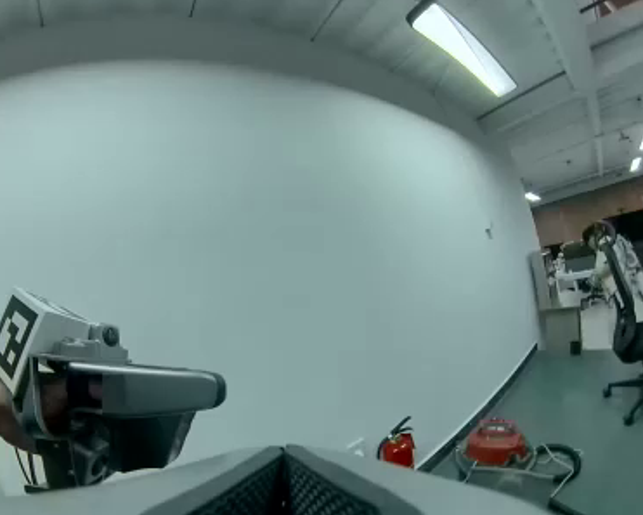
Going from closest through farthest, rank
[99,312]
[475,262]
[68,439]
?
[68,439]
[99,312]
[475,262]

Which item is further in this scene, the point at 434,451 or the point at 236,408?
the point at 434,451

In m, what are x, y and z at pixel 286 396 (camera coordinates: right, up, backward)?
(-0.113, -0.478, -0.810)

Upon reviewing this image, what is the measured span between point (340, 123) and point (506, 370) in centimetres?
215.7

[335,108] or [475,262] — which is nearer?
[335,108]

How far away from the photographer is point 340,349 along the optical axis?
3.219 feet

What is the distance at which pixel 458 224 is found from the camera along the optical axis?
1.767 metres

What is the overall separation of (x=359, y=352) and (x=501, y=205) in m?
2.374

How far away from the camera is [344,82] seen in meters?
1.519

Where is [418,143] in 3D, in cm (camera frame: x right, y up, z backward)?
(66.5, 79.2, -176.8)

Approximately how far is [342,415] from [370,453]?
10.16 inches

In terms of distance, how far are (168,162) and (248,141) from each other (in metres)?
0.334

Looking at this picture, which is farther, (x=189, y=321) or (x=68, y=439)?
(x=189, y=321)

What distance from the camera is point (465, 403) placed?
138.4 cm

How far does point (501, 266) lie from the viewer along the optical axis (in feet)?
6.849

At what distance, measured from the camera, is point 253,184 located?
0.980 metres

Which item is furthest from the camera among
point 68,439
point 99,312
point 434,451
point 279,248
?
point 434,451

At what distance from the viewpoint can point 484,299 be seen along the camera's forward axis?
1.753 metres

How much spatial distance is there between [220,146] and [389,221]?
0.846 m

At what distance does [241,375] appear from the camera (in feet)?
2.463

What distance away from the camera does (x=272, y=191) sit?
1.016 m

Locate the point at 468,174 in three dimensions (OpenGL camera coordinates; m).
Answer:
(1.235, 0.730, -2.130)

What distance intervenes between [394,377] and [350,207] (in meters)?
0.798
